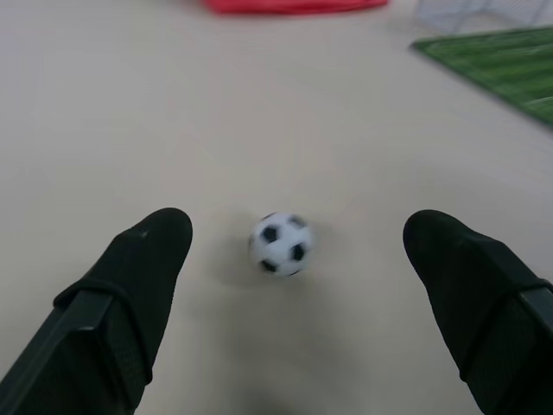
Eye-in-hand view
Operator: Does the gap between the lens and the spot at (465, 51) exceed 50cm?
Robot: No
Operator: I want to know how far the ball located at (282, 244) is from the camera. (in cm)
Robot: Approximately 11.7cm
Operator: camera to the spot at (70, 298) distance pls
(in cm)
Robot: Approximately 6.2cm
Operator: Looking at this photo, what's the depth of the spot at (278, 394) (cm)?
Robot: Approximately 9.4cm
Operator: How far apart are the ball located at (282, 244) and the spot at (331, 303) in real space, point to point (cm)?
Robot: Approximately 2.6cm
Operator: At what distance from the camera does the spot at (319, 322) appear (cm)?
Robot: Approximately 11.0cm
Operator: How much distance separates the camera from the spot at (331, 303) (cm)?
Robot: Approximately 11.5cm
